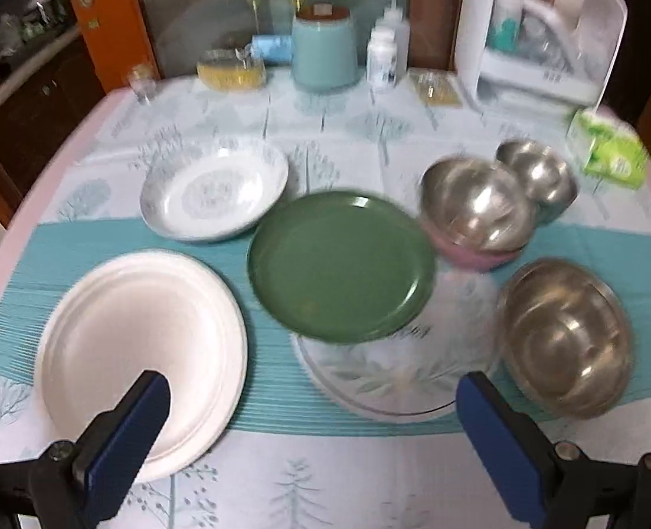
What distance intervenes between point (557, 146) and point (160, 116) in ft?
2.170

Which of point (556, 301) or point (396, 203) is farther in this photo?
point (396, 203)

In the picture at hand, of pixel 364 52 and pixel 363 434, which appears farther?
pixel 364 52

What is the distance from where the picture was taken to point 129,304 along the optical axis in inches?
12.69

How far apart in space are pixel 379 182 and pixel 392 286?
0.147m

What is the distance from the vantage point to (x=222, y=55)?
0.565 meters

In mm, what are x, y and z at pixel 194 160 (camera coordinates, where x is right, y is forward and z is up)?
(-168, 430, 135)

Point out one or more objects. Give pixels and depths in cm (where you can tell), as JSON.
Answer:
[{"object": "small glass", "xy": [144, 86]}, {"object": "green tissue pack", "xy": [607, 151], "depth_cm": 40.7}, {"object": "white appliance", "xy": [536, 30], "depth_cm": 37.3}, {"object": "patterned shallow bowl", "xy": [215, 192], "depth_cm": 40.9}, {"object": "teal canister", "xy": [324, 48], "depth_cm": 48.4}, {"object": "green plate", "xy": [342, 266], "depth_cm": 34.3}]

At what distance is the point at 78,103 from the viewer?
1.298 m

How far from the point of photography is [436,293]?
0.330m

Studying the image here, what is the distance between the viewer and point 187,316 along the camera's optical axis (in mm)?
315

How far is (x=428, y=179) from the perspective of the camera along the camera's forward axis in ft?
1.080

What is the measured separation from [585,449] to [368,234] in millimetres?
304

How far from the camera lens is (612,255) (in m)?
0.351

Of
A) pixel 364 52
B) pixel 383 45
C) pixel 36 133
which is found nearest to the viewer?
pixel 383 45

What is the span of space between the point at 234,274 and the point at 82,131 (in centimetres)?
49.8

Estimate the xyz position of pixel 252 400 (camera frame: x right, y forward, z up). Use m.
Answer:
(-0.059, 0.275, -0.111)

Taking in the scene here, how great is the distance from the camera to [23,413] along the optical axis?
25.1 cm
